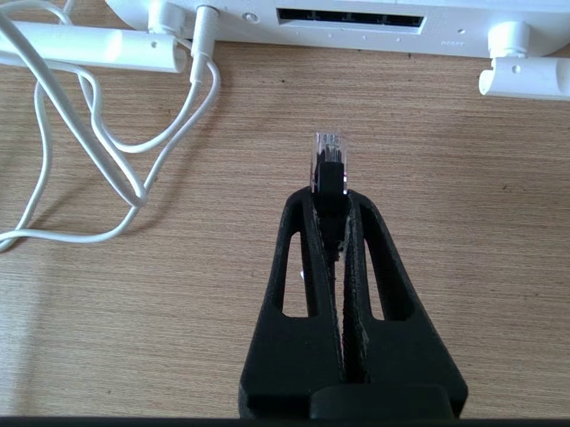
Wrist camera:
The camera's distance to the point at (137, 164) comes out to 171 mm.
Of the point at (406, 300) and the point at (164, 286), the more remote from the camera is the point at (164, 286).
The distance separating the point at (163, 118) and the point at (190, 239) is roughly 56 mm.
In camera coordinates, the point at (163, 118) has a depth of 172 mm.
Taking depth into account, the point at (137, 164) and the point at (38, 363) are 96 mm apart.
